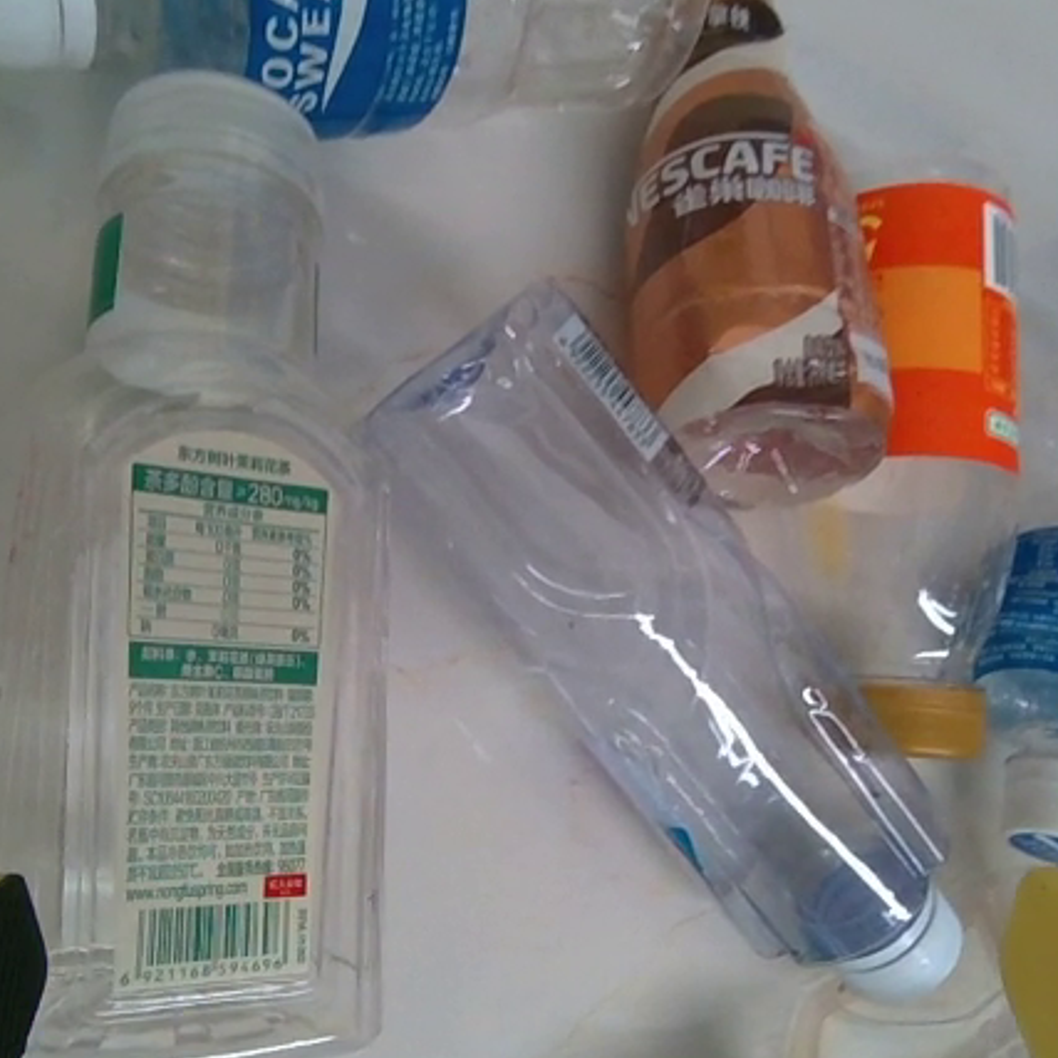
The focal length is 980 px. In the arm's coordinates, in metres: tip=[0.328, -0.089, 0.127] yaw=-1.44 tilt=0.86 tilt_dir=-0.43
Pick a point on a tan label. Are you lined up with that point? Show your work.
Tan label: pixel (744, 249)
Going straight down, the gripper lands at: (326, 887)
Gap right in the picture ≈ 0.095 m
Gap up in the picture ≈ 0.131 m
Picture right, in the arm's axes = (cos(yaw), sin(yaw)) = (cos(-1.44), sin(-1.44)) = (0.130, -0.991)
Picture up, in the arm's axes = (-sin(yaw), cos(yaw)) = (0.991, 0.130)
Move = gap right × picture right + gap up × picture up = 0.095 × (0.130, -0.991) + 0.131 × (0.991, 0.130) = (0.142, -0.077) m
Target = tip + move = (0.328, -0.089) + (0.142, -0.077) = (0.470, -0.166) m
Length of the move = √(0.142² + (-0.077)²) = 0.162 m
Lined up (within 0.02 m)? 0.162 ≥ 0.02, so no
